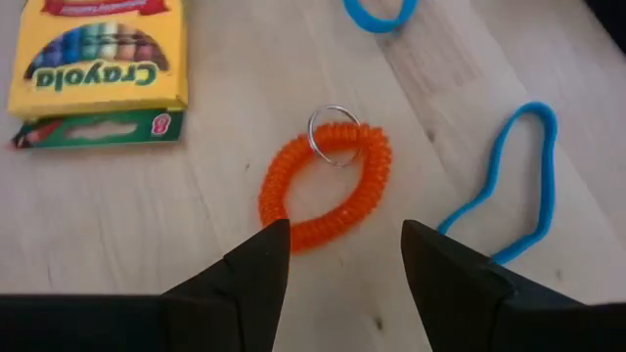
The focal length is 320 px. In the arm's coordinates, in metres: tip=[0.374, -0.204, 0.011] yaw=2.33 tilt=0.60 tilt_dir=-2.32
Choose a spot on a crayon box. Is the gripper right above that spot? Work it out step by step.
Crayon box: pixel (100, 67)
Where the gripper would land: (343, 236)
Gap right in the picture ≈ -0.099 m
Gap up in the picture ≈ 0.069 m
Picture right, in the arm's axes = (cos(yaw), sin(yaw)) = (cos(2.33), sin(2.33)) = (-0.688, 0.725)
Picture up, in the arm's axes = (-sin(yaw), cos(yaw)) = (-0.725, -0.688)
Move = gap right × picture right + gap up × picture up = -0.099 × (-0.688, 0.725) + 0.069 × (-0.725, -0.688) = (0.018, -0.119) m
Target = tip + move = (0.374, -0.204) + (0.018, -0.119) = (0.392, -0.323) m
Length of the move = √(0.018² + (-0.119)²) = 0.120 m
Lined up (within 0.02 m)? 0.120 ≥ 0.02, so no
